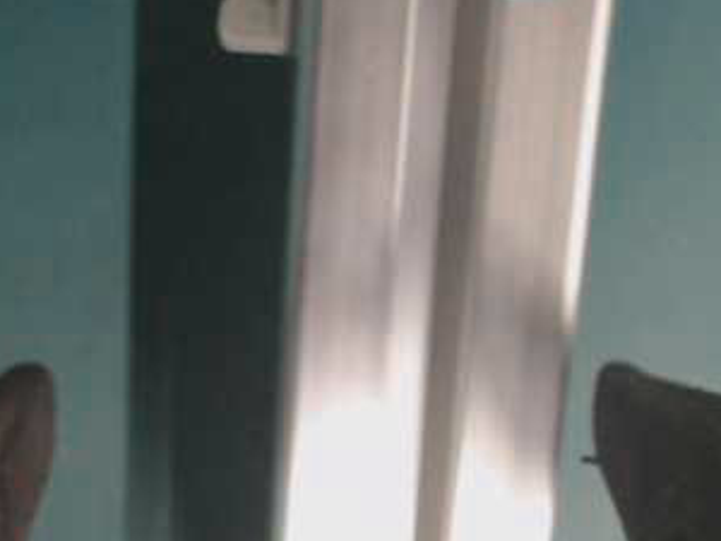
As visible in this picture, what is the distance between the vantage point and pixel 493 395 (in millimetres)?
147

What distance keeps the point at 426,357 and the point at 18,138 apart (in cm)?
7.3

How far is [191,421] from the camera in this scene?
0.685 ft

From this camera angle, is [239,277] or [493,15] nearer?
[493,15]

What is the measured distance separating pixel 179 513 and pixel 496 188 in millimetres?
91

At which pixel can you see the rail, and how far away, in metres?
[421, 311], 0.149 metres

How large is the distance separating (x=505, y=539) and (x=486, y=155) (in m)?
0.039

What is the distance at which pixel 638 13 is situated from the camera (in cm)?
19.6

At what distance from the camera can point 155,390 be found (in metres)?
0.206

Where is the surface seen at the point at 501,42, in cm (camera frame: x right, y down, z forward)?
(1.3, -2.0, 13.8)

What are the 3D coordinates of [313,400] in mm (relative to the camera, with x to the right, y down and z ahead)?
(-4, 12, 146)

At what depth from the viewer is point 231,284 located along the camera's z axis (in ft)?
0.662

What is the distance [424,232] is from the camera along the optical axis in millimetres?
147

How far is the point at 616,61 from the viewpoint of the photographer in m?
0.198

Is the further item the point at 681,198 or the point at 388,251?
the point at 681,198

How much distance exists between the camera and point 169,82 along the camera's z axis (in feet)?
0.637
